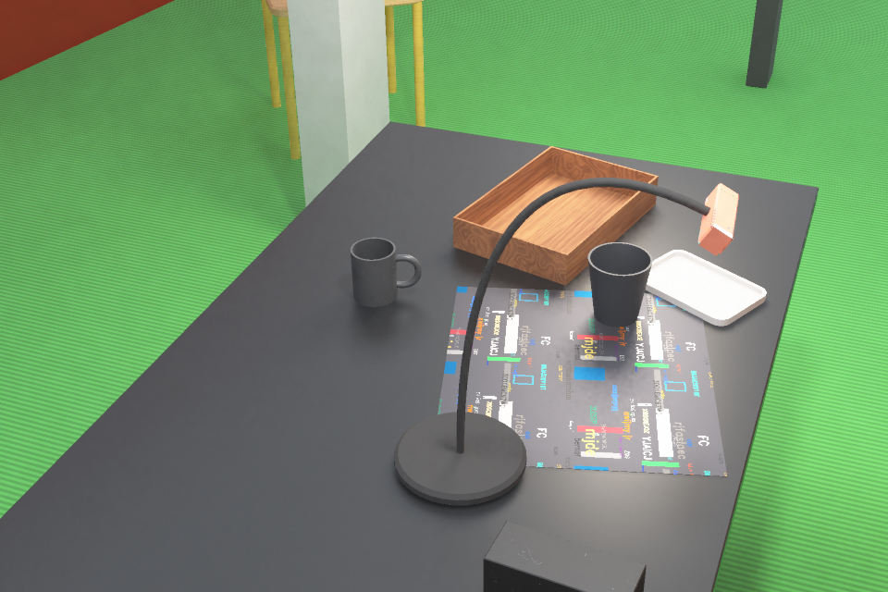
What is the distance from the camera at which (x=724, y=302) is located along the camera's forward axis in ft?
5.636

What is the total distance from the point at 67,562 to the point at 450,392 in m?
0.517

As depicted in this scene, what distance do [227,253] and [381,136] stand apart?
97.3cm

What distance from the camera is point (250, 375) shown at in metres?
1.597

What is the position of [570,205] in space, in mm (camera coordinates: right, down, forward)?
(208, -149, 1965)

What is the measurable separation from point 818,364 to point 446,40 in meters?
2.122

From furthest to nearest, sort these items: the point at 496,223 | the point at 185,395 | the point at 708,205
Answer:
the point at 496,223 → the point at 185,395 → the point at 708,205

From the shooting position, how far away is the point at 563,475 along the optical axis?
1420 millimetres

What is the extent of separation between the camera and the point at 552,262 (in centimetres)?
176.2

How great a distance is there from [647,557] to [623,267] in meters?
0.510

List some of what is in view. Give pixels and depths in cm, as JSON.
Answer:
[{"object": "mug", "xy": [378, 271], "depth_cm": 169.7}, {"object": "cup", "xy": [618, 290], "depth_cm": 163.1}]

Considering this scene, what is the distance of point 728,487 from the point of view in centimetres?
139.8

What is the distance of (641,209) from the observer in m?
1.925

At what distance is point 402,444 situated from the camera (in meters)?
1.444

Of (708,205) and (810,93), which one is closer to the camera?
(708,205)

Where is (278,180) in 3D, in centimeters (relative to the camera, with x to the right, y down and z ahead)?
(-46.9, -32.7, 338.0)

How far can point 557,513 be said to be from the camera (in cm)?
136.7

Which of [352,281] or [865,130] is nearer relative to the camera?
[352,281]
